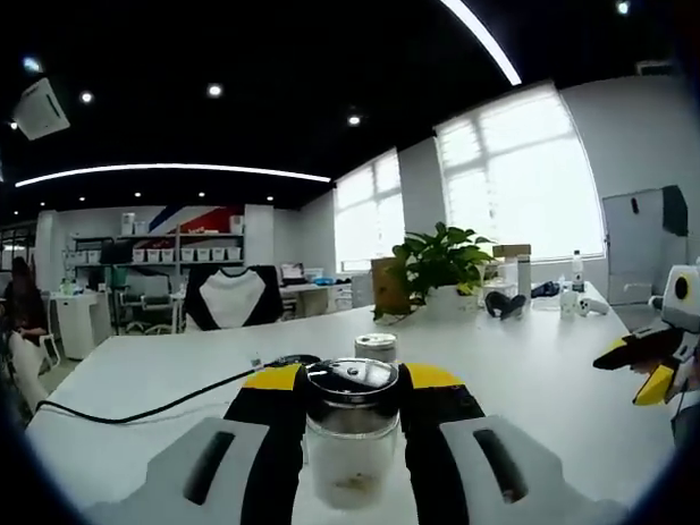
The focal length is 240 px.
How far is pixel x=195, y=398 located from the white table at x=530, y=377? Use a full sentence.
In the real scene, pixel x=195, y=398 and the white table at x=530, y=377 are separated by 58.2cm, point to point.
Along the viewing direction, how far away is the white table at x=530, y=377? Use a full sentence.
The white table at x=530, y=377 appears at a camera distance of 29.3cm.
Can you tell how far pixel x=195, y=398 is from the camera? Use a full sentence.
The camera is separated from pixel x=195, y=398 by 29.8cm.
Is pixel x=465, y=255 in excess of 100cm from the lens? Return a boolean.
False
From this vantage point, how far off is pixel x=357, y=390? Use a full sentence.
The distance from the camera to pixel x=357, y=390 is 8.7cm.
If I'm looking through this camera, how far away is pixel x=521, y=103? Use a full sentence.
Pixel x=521, y=103 appears at a camera distance of 156.7cm.
